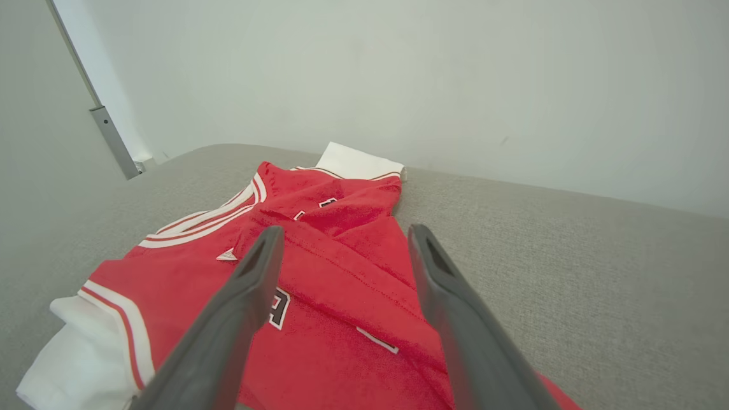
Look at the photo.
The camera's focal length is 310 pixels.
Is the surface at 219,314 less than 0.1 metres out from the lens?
yes

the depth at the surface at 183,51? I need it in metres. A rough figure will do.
Around 0.77 metres.

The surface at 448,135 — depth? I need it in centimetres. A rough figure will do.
That's 56 centimetres.

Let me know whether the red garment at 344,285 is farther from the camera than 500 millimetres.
no

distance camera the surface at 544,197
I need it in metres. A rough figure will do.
It's roughly 0.35 metres from the lens.

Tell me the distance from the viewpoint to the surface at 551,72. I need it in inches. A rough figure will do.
Close to 18 inches.

